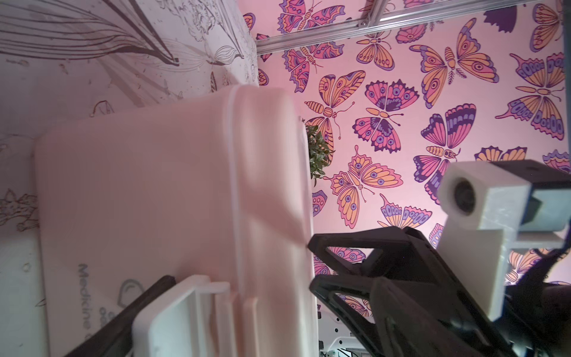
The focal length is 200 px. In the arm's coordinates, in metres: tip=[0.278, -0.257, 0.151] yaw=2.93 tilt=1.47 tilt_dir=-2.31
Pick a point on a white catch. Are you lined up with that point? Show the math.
White catch: pixel (182, 311)
Where the gripper would land if lowered vertically: (55, 292)
Offset right in the image ≈ -0.030 m, after correcting for the viewing angle (in raw pixels, the point is right of the landing spot)
Offset up in the image ≈ -0.009 m
Image right, in the arm's axes = (cos(yaw), sin(yaw)) = (cos(2.93), sin(2.93)) = (-0.978, 0.210)
Image up, in the arm's axes = (-sin(yaw), cos(yaw)) = (-0.210, -0.978)
Move = offset right * image right + offset up * image up = -0.030 * (-0.978, 0.210) + (-0.009) * (-0.210, -0.978) = (0.031, 0.003) m
Target = tip + move = (0.278, -0.257) + (0.031, 0.003) = (0.309, -0.254) m
Length of the move = sqrt(0.031^2 + 0.003^2) = 0.031 m
Lined up (within 0.02 m)? 0.031 >= 0.02, so no
